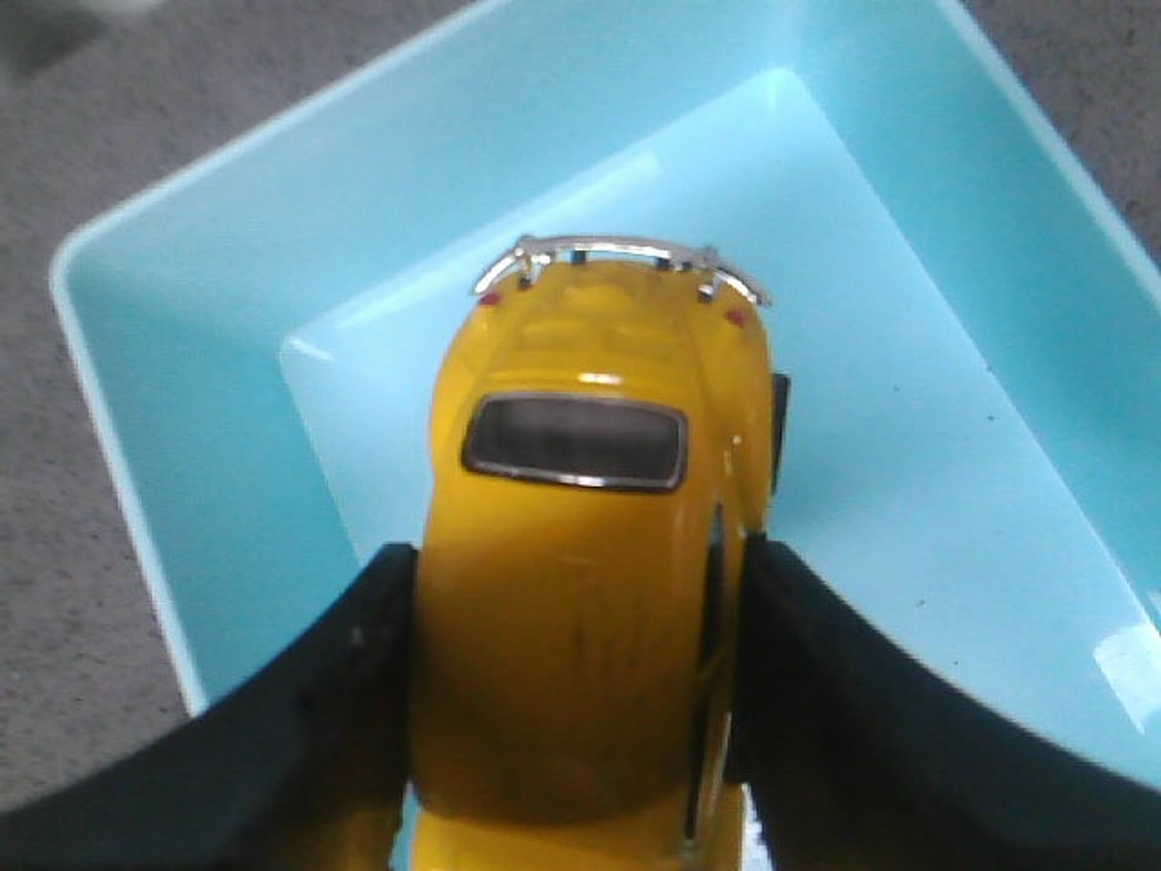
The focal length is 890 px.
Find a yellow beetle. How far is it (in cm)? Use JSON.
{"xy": [603, 403], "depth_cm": 10.4}
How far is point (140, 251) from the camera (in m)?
0.25
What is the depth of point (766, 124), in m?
0.31
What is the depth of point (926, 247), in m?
0.29
